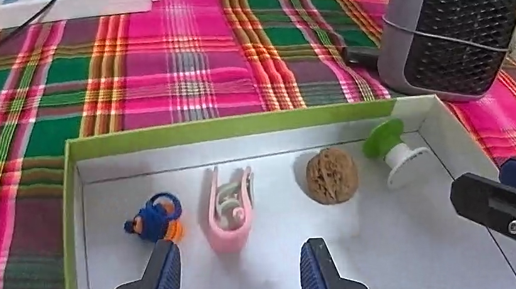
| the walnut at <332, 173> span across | 2.8 cm |
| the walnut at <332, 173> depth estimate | 20.3 cm |
